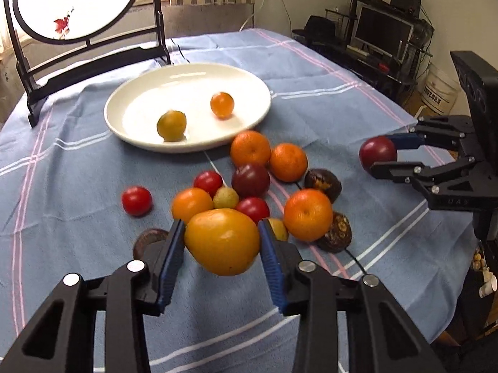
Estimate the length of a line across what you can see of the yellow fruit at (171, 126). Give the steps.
Real size: about 3.7 cm
Endpoints: (156, 126), (186, 126)
Apparent size = 186 - 156 = 30 px
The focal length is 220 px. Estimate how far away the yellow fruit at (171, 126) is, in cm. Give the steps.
Distance = focal length * real size / apparent size = 220 * 3.7 / 30 = 27.1 cm
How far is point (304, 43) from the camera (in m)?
1.18
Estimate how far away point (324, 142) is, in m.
0.26
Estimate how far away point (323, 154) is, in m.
0.26
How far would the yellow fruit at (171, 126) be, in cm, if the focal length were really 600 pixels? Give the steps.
Distance = focal length * real size / apparent size = 600 * 3.7 / 30 = 74.0 cm
